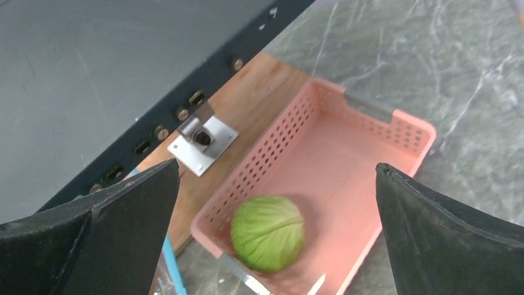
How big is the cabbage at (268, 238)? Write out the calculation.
Actual span ~ 9.4 cm
Opposite edges: (268, 196), (268, 272)
Span in pixels = 272 - 196 = 76 px
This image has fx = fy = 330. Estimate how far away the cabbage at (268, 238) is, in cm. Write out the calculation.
Depth = focal length * actual span / span in pixels = 330 * 9.4 / 76 = 40.8 cm
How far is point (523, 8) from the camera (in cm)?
60.6
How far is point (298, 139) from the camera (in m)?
0.562
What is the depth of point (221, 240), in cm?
47.1
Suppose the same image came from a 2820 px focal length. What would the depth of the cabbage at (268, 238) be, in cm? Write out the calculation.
Depth = focal length * actual span / span in pixels = 2820 * 9.4 / 76 = 348.8 cm
